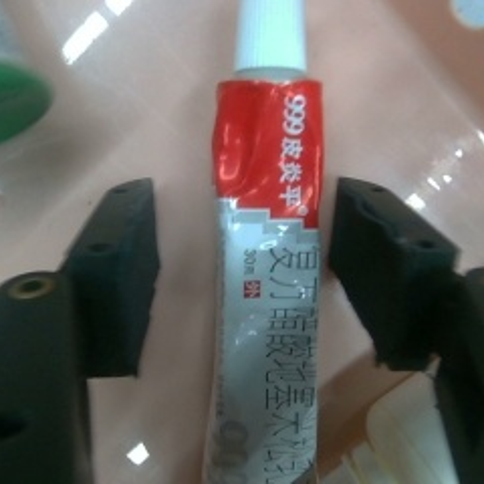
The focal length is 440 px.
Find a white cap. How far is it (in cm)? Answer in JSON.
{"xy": [271, 37], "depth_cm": 8.5}
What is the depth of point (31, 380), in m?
0.052
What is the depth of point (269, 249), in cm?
8.3
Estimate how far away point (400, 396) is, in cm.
10.0
